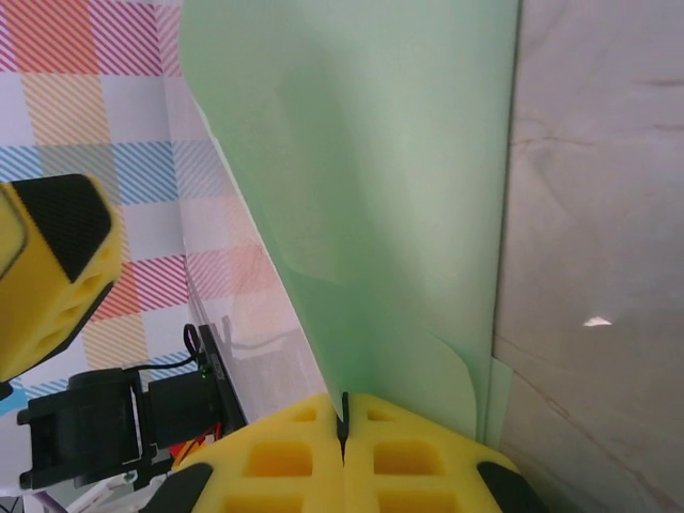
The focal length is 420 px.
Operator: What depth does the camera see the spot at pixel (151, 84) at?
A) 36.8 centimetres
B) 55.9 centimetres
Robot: B) 55.9 centimetres
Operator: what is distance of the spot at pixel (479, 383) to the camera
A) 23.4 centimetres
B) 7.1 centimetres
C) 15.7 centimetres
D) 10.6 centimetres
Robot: B) 7.1 centimetres
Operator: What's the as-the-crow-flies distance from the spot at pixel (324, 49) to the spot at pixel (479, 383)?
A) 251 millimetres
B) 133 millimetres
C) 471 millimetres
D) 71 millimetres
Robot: D) 71 millimetres
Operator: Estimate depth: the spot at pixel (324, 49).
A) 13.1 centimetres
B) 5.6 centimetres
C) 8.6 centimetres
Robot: C) 8.6 centimetres
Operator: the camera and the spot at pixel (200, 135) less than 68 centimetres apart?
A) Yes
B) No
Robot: A) Yes
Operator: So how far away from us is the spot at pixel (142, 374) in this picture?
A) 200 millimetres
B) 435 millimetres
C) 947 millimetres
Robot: B) 435 millimetres
